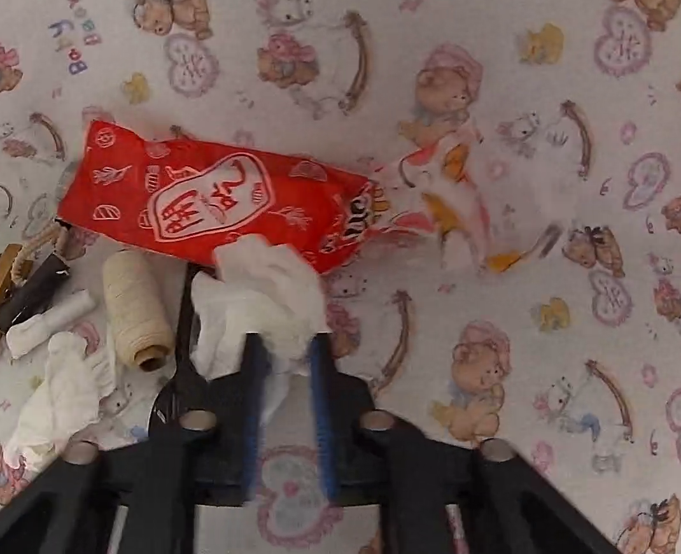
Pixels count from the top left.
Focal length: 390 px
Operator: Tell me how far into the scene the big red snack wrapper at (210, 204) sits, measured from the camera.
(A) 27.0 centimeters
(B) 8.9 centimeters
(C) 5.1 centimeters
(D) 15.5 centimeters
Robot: (D)
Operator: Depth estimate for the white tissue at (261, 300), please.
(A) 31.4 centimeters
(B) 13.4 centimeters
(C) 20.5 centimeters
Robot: (B)
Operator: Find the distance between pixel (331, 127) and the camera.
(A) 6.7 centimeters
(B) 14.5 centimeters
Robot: (B)
